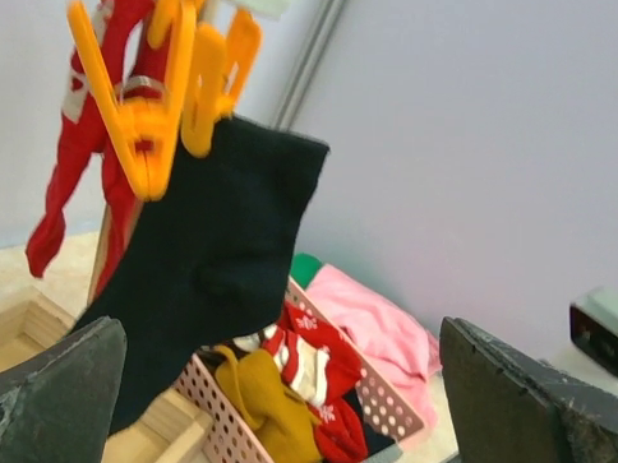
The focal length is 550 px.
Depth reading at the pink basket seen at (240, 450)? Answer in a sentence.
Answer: The depth of the pink basket seen at (240, 450) is 484mm.
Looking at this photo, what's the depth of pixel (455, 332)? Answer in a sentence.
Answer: Measured from the camera, pixel (455, 332) is 136mm away.
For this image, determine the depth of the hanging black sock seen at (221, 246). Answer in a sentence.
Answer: From the viewpoint of this photo, the hanging black sock seen at (221, 246) is 260mm away.
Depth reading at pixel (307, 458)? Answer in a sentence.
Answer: From the viewpoint of this photo, pixel (307, 458) is 492mm away.
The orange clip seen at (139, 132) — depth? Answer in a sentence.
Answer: The orange clip seen at (139, 132) is at a depth of 166mm.
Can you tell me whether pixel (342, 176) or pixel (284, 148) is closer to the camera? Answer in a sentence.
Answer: Depth-wise, of pixel (342, 176) and pixel (284, 148), the nearer is pixel (284, 148).
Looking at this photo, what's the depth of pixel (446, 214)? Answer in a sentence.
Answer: The photo places pixel (446, 214) at a depth of 869mm.
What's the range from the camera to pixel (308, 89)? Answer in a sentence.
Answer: The z-distance from the camera to pixel (308, 89) is 967mm.
